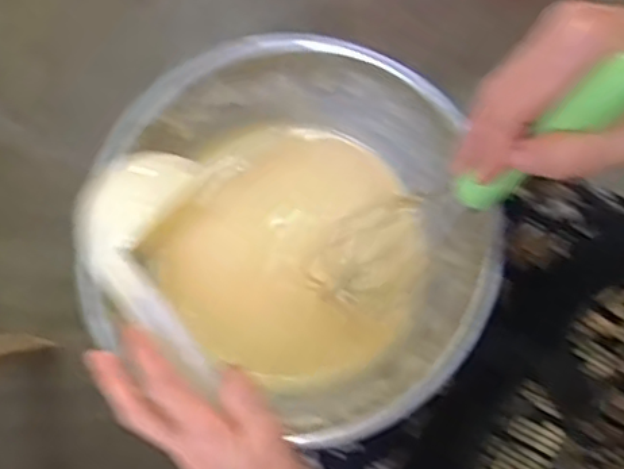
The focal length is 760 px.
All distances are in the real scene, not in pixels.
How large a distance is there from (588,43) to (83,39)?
0.994m

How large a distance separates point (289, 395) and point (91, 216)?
0.174m

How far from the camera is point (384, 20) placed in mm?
1146

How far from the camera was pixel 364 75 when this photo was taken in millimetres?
495

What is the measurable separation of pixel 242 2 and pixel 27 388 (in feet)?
2.101

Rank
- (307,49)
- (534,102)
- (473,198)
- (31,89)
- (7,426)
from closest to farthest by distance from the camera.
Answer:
(534,102), (473,198), (307,49), (7,426), (31,89)

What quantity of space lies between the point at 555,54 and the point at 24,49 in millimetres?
1017

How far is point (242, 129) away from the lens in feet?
1.772

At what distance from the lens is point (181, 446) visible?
0.416 meters

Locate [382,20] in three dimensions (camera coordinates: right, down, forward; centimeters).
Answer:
(10.8, -32.6, 114.7)

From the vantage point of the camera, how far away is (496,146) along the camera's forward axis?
337 mm

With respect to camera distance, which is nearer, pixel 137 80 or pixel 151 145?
pixel 151 145

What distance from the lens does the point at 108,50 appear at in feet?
3.757

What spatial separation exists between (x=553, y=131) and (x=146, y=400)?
262 mm

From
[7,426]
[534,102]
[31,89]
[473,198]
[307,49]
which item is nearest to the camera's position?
[534,102]

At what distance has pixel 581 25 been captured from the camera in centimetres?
30.1

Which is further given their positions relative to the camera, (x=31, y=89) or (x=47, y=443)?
(x=31, y=89)

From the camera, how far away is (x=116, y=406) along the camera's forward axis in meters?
0.436

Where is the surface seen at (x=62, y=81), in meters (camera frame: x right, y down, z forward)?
(-0.381, -0.233, 1.143)

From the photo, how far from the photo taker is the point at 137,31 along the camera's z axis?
3.770 feet

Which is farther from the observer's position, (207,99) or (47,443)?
(47,443)

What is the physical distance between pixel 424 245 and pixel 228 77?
0.580 ft

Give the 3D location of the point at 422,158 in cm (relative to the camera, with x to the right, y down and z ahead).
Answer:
(7.4, -5.1, 51.2)
